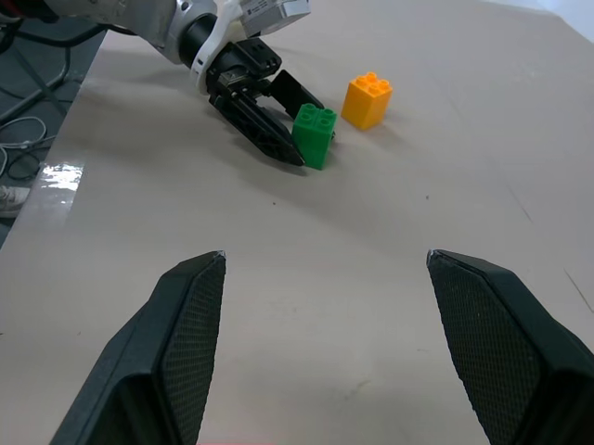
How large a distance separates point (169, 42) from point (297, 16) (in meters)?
0.109

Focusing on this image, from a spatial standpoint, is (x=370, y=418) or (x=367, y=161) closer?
(x=370, y=418)

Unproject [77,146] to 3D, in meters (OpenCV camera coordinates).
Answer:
(-0.168, -0.059, 0.283)

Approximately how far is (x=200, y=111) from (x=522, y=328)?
0.316 m

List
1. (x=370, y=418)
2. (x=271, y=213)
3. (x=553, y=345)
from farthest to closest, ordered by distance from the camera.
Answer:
1. (x=271, y=213)
2. (x=370, y=418)
3. (x=553, y=345)

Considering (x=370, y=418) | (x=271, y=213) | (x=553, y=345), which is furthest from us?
(x=271, y=213)

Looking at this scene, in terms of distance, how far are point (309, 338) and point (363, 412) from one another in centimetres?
4.6

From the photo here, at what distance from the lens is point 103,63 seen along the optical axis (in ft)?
1.171

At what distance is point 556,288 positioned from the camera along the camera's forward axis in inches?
10.39

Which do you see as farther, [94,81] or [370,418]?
[94,81]

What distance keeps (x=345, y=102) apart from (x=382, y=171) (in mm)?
80

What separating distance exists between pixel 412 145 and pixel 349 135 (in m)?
0.063

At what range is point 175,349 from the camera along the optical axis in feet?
0.211

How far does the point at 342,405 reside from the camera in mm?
184

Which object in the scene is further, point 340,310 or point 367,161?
point 367,161

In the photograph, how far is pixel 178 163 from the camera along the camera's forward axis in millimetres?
285

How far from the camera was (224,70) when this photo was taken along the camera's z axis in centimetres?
28.0

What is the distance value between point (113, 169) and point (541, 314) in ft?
0.922

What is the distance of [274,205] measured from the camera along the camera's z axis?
27.2 cm

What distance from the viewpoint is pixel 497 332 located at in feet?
0.227

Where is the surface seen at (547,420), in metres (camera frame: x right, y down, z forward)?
(0.043, 0.033, 0.061)

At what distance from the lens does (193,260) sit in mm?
91

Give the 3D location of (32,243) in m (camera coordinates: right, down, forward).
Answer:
(-0.162, 0.013, 0.226)
